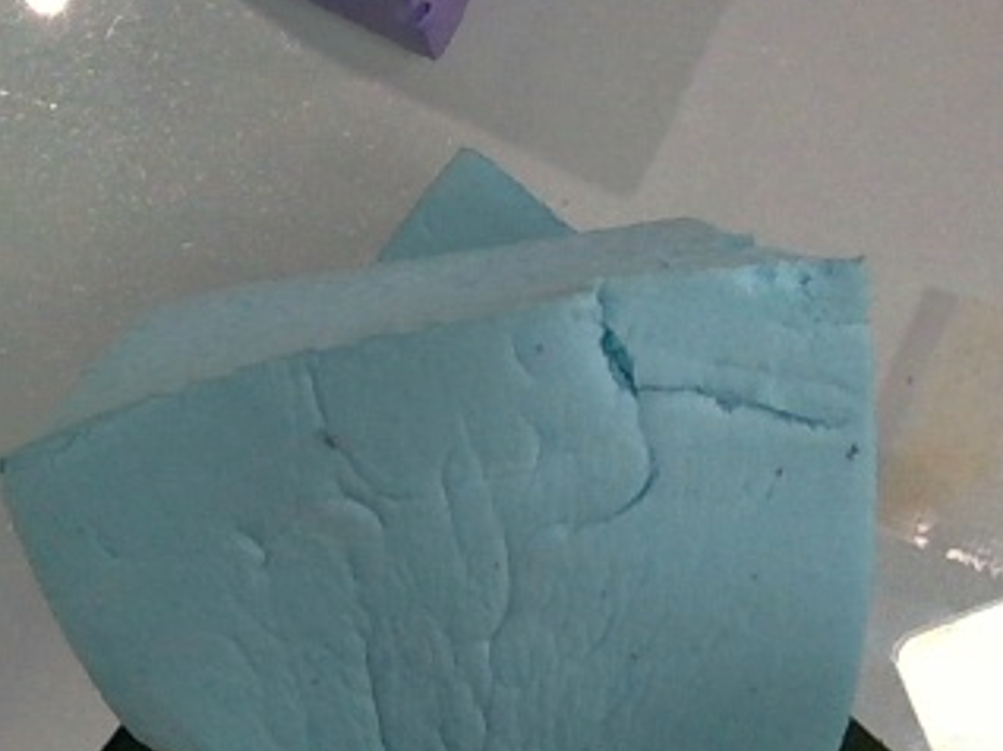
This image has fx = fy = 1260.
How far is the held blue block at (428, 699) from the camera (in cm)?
8.3
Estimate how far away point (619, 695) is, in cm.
8.2
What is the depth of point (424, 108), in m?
0.221
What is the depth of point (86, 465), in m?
0.081
